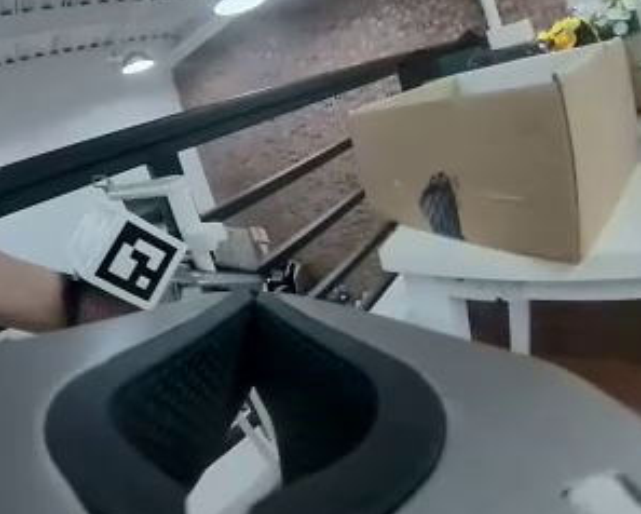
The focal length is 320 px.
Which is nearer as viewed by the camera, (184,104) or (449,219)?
(449,219)

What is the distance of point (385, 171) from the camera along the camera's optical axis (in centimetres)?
34.5

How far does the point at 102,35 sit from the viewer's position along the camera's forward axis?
9.699 ft

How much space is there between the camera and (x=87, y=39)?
286.9cm

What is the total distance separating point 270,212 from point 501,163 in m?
4.033

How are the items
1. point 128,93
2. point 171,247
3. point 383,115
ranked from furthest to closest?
point 128,93, point 383,115, point 171,247

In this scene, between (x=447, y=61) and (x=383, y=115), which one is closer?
(x=383, y=115)

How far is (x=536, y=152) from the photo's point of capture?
199 millimetres

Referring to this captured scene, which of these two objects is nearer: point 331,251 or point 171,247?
point 171,247

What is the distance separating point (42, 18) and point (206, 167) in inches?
119.17

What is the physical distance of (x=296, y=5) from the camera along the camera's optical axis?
107.09 inches

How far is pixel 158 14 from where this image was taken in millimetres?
2822

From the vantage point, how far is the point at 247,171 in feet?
13.628

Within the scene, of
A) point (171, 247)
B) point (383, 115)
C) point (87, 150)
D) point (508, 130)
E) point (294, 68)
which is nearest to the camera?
point (508, 130)

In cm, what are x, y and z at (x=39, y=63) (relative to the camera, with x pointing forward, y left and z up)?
(267.9, 357.8, 220.9)

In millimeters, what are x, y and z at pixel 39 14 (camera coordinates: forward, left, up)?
(1909, 2868, 2275)

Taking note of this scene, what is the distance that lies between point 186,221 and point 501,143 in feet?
0.896

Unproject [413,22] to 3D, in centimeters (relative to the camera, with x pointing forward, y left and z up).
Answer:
(231.2, -89.4, 191.8)

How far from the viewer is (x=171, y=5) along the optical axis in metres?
2.876

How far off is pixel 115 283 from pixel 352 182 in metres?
3.306

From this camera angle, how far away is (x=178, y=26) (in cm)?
357.4

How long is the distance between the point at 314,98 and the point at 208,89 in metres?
4.130

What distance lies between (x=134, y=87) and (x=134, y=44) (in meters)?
0.687
